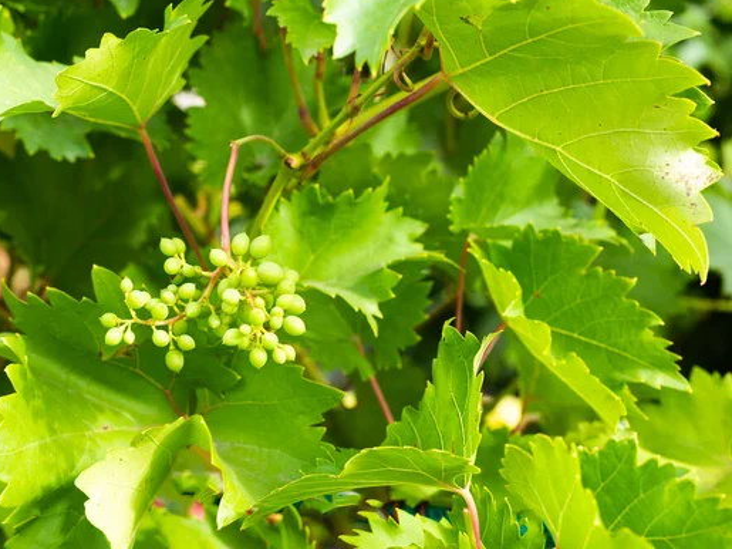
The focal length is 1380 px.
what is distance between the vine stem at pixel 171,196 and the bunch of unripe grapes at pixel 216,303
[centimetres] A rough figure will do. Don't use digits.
seven centimetres
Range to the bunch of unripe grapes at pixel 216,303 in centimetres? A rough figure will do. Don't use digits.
fifty centimetres
